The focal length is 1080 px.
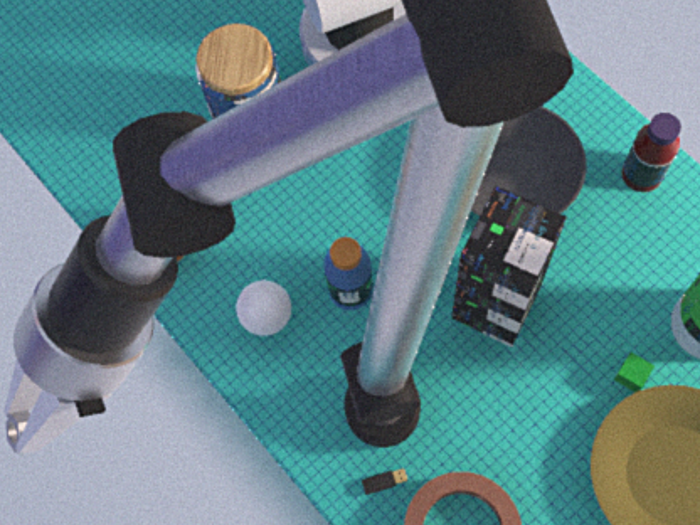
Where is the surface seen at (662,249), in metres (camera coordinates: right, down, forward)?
(0.328, -0.014, 1.148)

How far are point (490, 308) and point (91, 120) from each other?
1.692ft

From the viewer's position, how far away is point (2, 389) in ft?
6.497

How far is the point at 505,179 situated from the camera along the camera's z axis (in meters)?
1.179

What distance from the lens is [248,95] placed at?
109.6cm

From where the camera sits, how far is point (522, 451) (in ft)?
3.555

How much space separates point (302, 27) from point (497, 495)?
555 millimetres

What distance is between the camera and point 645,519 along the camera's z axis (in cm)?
105.0

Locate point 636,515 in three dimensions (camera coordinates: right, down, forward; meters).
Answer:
(0.273, 0.241, 1.050)

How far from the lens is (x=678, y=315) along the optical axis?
108.9cm

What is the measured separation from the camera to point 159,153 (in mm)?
579

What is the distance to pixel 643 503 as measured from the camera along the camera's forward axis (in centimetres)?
105.8

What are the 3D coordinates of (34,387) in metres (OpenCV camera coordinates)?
(-0.232, 0.092, 0.792)

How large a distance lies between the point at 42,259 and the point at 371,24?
1130 millimetres

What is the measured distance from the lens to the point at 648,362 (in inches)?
42.58
